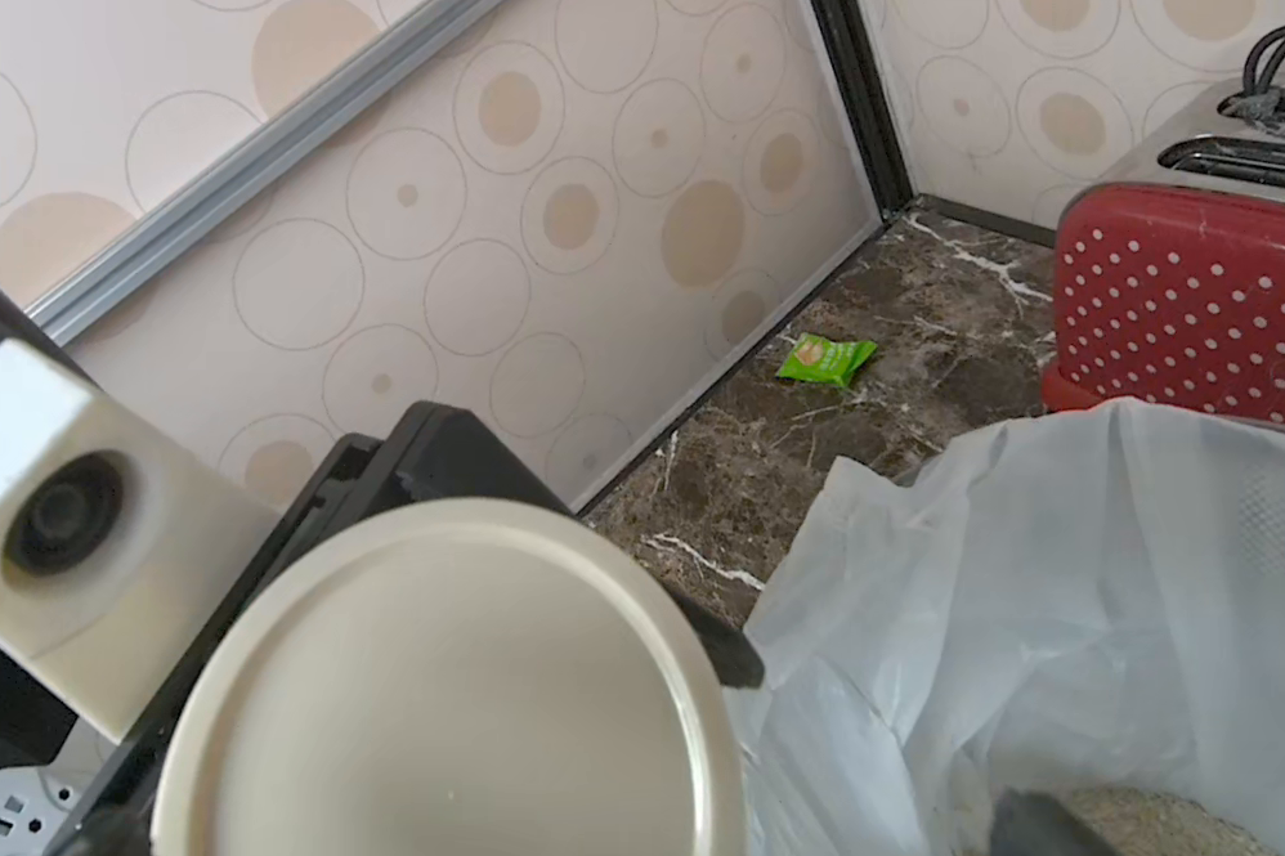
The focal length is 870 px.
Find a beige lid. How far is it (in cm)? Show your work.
Location: (444, 824)
Endpoints: (155, 813), (742, 817)
Size in pixels = √((742 − 155)² + (817 − 813)²) = 587 px
Physical size ≈ 8.1 cm
Distance from the camera = focal length × physical size ÷ size in pixels = 870 × 8.1 ÷ 587 = 12.0 cm
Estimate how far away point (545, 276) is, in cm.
81.2
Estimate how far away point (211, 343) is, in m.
0.684
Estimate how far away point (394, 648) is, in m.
0.130
